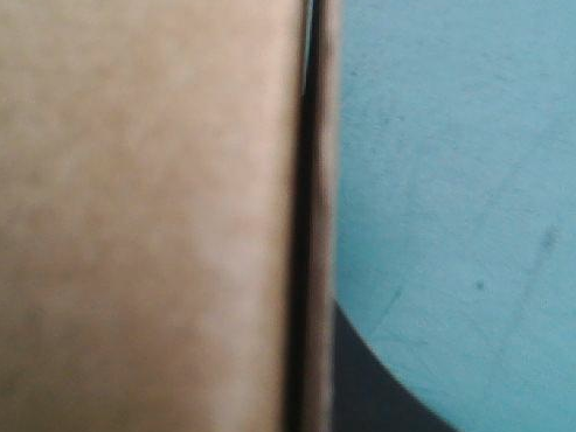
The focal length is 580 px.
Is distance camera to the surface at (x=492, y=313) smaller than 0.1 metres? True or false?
false
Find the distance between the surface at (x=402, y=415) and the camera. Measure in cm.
7.6 centimetres
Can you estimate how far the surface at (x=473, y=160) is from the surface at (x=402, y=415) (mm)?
210 millimetres
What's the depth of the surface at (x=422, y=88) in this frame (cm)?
26.5 centimetres
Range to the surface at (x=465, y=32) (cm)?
26.2 centimetres
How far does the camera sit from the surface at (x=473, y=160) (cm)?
26.7 centimetres
